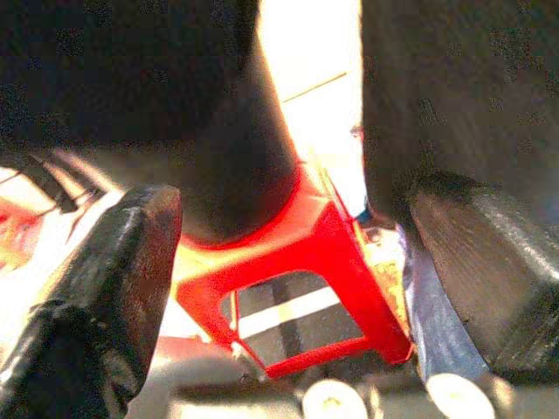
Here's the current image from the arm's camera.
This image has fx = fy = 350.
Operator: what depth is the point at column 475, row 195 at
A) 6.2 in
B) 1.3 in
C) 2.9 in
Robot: C
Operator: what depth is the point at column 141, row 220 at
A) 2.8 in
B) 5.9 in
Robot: A
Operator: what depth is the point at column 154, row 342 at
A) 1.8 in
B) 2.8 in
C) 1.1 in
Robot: B
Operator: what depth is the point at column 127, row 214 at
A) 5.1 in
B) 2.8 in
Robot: B
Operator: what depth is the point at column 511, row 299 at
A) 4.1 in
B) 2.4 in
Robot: B
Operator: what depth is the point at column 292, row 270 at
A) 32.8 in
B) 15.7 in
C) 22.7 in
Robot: B
